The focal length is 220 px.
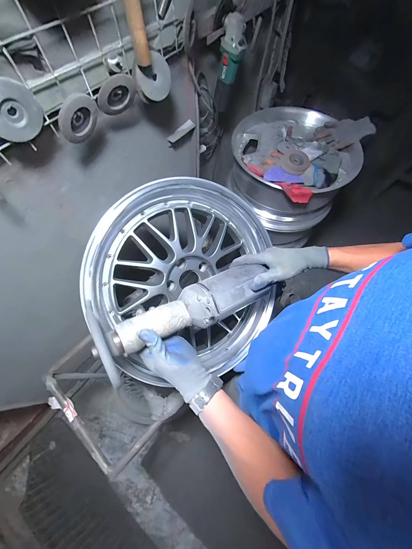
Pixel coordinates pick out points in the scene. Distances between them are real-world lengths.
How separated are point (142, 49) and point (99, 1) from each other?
0.088 metres

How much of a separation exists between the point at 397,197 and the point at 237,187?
4.625 ft

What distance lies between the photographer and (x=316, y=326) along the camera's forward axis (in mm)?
285

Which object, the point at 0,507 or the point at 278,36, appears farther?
the point at 0,507

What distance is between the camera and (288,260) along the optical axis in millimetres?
463

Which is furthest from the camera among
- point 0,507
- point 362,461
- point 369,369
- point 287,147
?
point 0,507

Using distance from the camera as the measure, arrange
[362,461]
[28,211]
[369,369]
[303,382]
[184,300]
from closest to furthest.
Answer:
[362,461]
[369,369]
[303,382]
[184,300]
[28,211]

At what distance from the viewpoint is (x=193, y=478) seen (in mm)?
1044

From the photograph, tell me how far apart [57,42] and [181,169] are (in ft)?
1.562

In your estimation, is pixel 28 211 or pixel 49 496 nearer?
pixel 28 211

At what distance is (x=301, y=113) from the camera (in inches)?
35.32

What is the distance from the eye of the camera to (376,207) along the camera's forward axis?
165.9cm

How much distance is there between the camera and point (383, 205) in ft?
5.326

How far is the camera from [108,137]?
0.581 meters

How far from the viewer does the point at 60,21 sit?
36.1 cm

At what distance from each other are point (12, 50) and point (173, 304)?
490 mm

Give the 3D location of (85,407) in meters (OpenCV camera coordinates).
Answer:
(-0.639, 0.704, 1.144)

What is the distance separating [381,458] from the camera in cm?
14.5

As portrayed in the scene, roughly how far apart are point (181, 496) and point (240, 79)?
1903mm

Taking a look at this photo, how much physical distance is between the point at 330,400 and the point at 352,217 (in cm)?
199.4

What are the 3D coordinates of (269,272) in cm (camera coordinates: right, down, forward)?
(14.0, -0.6, 47.3)

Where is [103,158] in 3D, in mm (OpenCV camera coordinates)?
(-287, -325, 603)

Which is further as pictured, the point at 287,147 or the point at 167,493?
the point at 167,493
